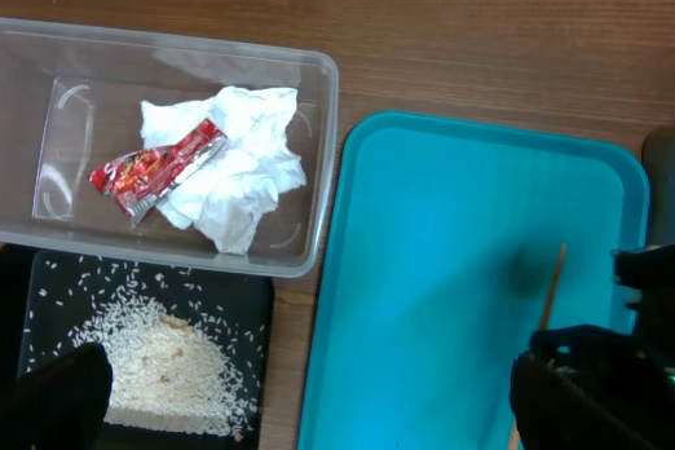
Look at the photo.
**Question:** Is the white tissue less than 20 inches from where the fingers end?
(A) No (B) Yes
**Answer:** B

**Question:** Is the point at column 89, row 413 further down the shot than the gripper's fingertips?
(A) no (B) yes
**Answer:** B

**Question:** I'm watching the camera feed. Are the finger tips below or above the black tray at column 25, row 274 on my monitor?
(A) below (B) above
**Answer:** A

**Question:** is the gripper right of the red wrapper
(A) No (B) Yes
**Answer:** B

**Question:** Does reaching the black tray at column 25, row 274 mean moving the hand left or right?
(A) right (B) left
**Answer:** B

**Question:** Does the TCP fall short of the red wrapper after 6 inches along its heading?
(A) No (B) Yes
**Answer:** B

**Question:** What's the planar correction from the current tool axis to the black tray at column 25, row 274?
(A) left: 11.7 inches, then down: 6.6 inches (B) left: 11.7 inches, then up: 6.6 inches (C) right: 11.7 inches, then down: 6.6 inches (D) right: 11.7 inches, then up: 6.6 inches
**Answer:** A

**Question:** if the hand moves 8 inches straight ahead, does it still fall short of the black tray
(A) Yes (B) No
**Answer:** A

